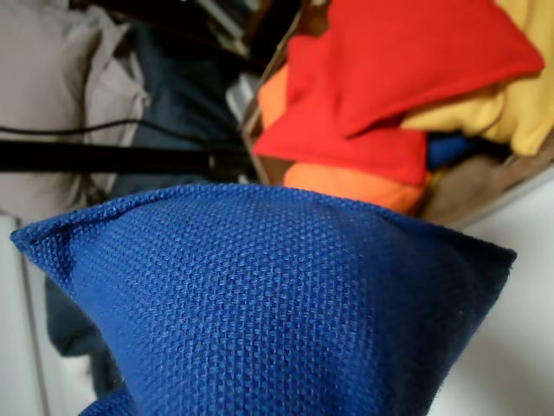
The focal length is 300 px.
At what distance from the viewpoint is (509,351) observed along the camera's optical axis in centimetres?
20.9

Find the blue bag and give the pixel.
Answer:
[260, 302]

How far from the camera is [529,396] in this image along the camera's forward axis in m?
0.203

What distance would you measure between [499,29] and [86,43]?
644 millimetres

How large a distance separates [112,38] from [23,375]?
28.86 inches

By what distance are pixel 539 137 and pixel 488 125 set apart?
0.019 meters

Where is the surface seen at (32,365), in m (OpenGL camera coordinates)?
(-0.537, -0.338, -0.653)

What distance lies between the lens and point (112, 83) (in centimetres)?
55.2

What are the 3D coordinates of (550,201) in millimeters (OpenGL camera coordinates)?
(172, 7, -185)

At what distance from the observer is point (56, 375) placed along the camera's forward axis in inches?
26.36

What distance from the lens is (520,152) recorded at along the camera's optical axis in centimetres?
11.5

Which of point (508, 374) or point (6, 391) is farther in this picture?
point (6, 391)

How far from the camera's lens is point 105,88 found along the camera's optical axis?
55.2cm

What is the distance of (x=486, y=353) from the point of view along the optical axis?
0.722ft

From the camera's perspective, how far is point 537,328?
0.643 ft

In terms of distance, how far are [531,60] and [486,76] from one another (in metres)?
0.015

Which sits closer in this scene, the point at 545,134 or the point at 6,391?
the point at 545,134
